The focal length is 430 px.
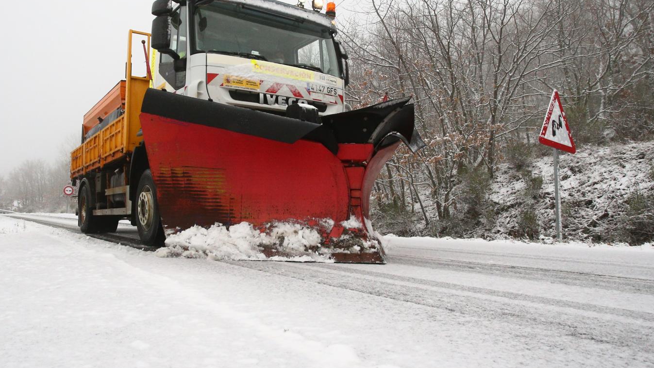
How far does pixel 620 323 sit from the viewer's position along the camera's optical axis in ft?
6.52

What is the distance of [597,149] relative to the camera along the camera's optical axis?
9054 mm

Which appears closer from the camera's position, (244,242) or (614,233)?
(244,242)

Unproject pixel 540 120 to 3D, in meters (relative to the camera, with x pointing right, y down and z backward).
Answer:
(6.33, -1.90, -13.19)

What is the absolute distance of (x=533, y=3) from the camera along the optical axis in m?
10.5

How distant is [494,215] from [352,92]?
4239mm

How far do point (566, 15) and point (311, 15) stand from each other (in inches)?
311

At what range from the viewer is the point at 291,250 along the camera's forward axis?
4175 millimetres

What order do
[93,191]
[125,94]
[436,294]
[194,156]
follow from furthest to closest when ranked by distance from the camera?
[93,191], [125,94], [194,156], [436,294]

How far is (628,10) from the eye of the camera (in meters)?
13.9

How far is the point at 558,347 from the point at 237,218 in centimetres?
325

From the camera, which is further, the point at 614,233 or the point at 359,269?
the point at 614,233

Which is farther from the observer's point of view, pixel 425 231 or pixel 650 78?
pixel 650 78

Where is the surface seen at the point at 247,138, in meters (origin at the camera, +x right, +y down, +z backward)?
(-0.80, -0.46, -4.23)

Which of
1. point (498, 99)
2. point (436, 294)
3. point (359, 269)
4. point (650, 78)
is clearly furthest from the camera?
point (650, 78)

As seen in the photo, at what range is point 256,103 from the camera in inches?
185

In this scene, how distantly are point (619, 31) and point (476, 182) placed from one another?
24.2 ft

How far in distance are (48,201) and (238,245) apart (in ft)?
286

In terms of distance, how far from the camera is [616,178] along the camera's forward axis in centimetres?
792

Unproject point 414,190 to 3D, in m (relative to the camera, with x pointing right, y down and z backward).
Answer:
(1.98, 0.15, -9.86)

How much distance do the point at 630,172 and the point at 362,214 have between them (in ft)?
19.7

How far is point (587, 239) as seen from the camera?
23.6ft

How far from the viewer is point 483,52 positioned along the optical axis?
1048 cm
